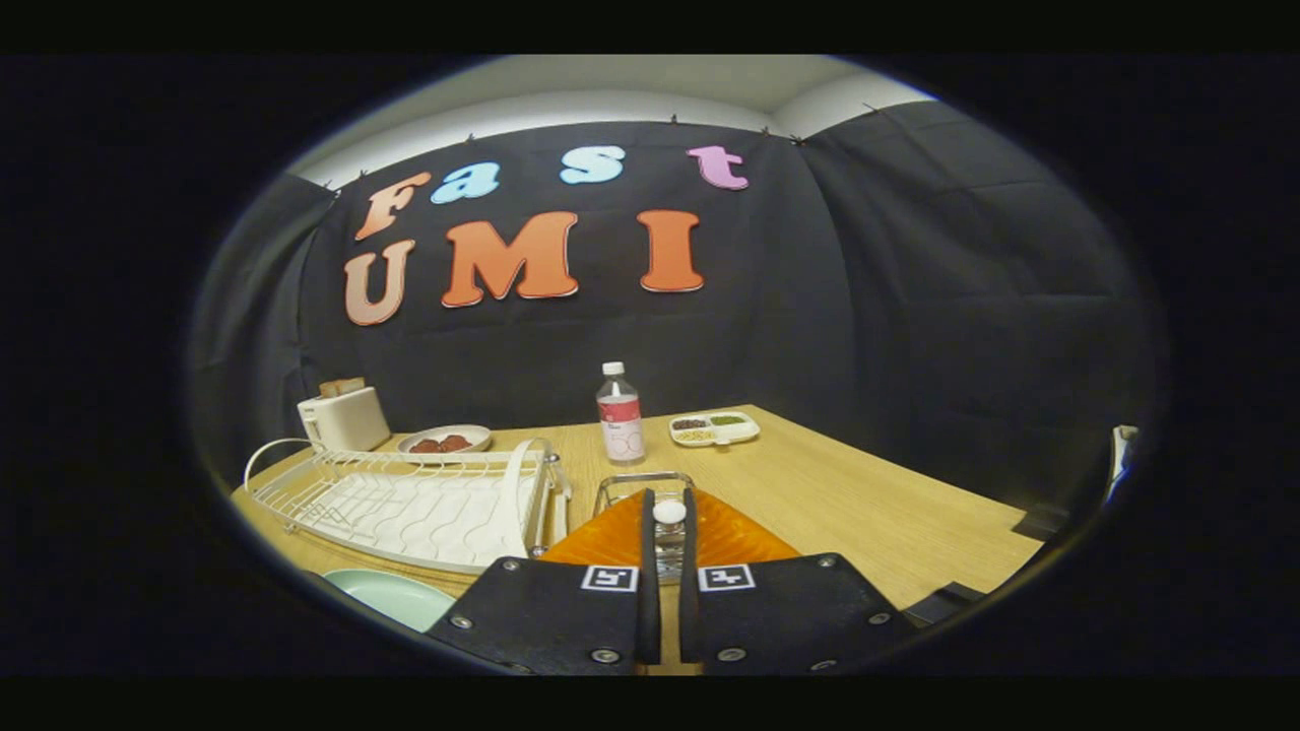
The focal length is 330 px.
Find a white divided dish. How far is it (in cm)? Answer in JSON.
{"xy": [714, 427], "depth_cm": 58.8}
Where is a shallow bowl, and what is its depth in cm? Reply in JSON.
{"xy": [444, 441], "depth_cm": 55.0}
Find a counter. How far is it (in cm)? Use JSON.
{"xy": [863, 497], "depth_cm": 30.1}
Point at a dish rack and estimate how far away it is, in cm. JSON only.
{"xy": [406, 503], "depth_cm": 32.2}
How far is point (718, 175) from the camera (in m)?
0.708
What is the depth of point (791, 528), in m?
0.276
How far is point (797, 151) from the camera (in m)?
0.718
